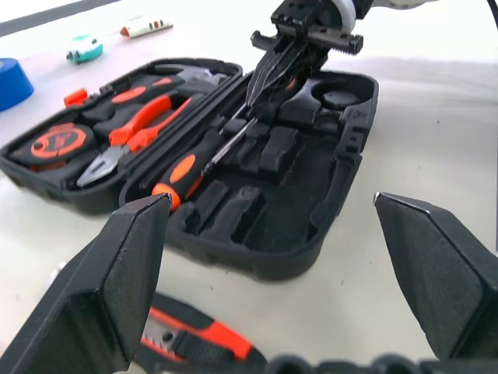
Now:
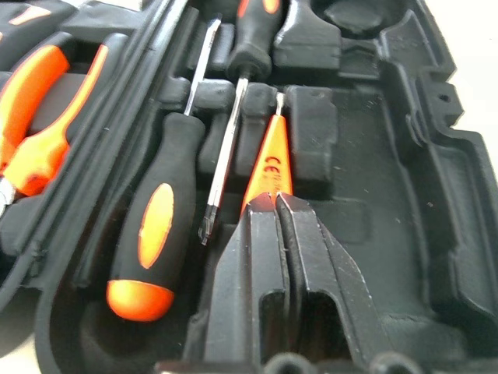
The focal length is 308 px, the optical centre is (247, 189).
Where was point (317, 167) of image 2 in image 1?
[271, 162]
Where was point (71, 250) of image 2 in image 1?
[144, 171]
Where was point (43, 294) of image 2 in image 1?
[128, 183]
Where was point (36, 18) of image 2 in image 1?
[165, 83]
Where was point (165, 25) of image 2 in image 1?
[225, 92]
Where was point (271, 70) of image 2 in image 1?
[273, 119]
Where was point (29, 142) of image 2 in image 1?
[141, 131]
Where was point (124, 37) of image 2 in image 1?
[202, 95]
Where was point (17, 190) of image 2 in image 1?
[130, 149]
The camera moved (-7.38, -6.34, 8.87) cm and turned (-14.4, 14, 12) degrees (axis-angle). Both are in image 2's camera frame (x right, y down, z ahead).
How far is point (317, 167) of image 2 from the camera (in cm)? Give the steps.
In image 1: (271, 162)
Lens distortion: small
With the camera's turn undone = (271, 162) rotated by (14.4, -14, -12) degrees = (179, 83)
Parallax in x = 179 − 317 = -138 px
Pixels from centre = 179 − 247 = -68 px
Depth = (focal length × move right − pixels from centre × move ahead) / parallax = (308 × (-7.38) − (-68) × 8.87) / (-138) = (-2273.04 − (-603.16)) / (-138) = -1669.88 / (-138) = 12.1 cm
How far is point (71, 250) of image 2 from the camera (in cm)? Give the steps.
In image 1: (144, 171)
Lens distortion: small
With the camera's turn undone = (144, 171) rotated by (14.4, -14, -12) degrees = (34, 118)
Parallax in y = 118 − 250 = -132 px
Pixels from centre = 118 − 189 = -71 px
Depth = (focal length × move down − pixels from centre × move ahead) / parallax = (308 × (-6.34) − (-71) × 8.87) / (-132) = (-1952.72 − (-629.77)) / (-132) = -1322.95 / (-132) = 10.0 cm
